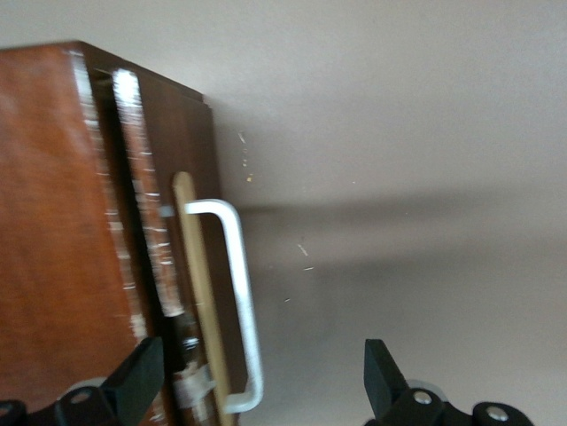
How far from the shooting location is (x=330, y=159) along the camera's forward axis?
374 mm

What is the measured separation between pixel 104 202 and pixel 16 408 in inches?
3.89

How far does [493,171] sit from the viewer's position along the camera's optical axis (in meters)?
0.372

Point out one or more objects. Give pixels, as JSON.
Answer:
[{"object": "white handle", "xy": [238, 293]}]

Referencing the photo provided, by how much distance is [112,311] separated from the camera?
188 millimetres

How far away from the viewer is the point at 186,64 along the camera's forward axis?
1.166 ft

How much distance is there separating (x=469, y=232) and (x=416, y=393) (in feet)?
1.084

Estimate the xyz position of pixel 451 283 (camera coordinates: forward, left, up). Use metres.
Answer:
(0.402, -0.194, -0.078)

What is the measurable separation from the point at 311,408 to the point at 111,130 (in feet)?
1.380

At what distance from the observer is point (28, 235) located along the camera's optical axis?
181 millimetres

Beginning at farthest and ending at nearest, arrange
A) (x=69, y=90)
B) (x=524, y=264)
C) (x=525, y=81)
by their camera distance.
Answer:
(x=524, y=264) > (x=525, y=81) > (x=69, y=90)

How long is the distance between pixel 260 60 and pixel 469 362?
43.3 cm

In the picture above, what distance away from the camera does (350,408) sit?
0.446 meters

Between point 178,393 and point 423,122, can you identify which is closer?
point 178,393

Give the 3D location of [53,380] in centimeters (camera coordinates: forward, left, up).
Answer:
(20.1, 13.8, -9.6)

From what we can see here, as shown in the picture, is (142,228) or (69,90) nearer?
(69,90)

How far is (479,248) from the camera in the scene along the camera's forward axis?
392mm

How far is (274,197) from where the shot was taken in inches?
15.14
